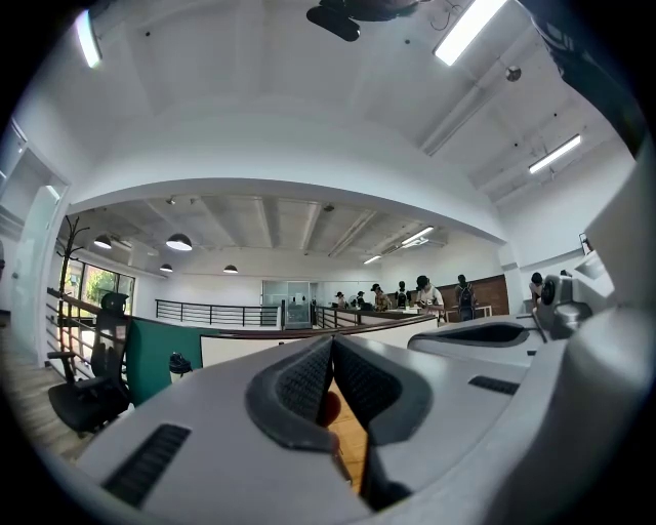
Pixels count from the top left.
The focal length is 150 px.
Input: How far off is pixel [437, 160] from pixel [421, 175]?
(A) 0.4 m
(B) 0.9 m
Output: B
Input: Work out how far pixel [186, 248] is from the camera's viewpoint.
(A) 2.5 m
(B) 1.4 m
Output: A
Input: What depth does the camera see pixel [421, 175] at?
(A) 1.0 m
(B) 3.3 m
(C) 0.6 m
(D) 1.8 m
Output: D
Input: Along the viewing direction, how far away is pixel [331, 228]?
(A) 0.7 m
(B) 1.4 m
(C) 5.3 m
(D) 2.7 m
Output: C
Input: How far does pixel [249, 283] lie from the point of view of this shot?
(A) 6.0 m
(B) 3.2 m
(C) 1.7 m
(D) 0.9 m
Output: A
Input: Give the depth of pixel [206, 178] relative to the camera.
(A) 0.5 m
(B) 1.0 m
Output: B
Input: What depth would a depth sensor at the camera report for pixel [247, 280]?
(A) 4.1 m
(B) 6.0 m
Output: B
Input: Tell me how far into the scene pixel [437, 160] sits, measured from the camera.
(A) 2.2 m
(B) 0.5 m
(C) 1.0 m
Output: A
